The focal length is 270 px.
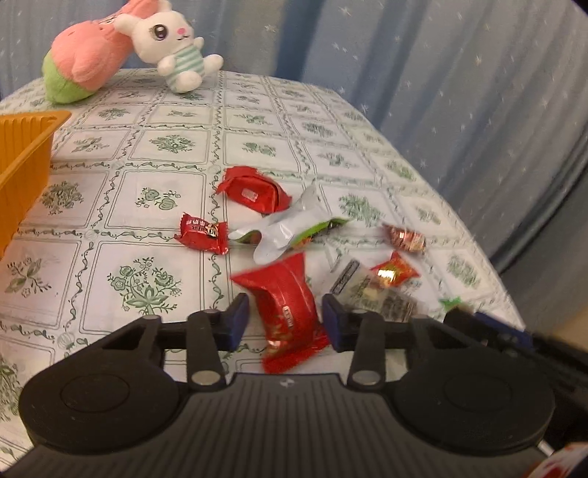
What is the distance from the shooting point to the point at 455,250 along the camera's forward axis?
274mm

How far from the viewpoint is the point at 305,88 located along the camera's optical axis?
0.549 m

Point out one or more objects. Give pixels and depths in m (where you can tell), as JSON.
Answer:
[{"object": "orange tray", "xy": [26, 158]}, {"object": "small red bar", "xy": [202, 235], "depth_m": 0.183}, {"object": "long red snack packet", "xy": [289, 309], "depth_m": 0.150}, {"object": "red candy", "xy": [254, 189], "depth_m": 0.232}]

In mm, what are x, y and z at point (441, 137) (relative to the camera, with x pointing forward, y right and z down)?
(676, 453, -278)

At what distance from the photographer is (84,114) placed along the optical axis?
283 millimetres

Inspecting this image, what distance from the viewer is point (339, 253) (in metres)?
0.226

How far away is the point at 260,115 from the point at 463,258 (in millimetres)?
332

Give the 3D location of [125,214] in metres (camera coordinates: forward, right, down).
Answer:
(0.195, -0.130, -0.015)

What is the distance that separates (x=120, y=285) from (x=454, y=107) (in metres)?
0.829

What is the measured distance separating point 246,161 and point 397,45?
61.6 centimetres

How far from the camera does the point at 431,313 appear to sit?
0.204 m

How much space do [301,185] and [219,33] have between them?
22.09 inches

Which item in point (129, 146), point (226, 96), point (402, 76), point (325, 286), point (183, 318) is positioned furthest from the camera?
point (402, 76)

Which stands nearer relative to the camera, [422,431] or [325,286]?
[422,431]

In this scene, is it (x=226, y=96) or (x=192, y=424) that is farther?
(x=226, y=96)

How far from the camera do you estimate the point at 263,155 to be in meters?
0.295

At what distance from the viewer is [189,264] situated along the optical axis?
0.596ft

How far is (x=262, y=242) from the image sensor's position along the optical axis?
0.180 m
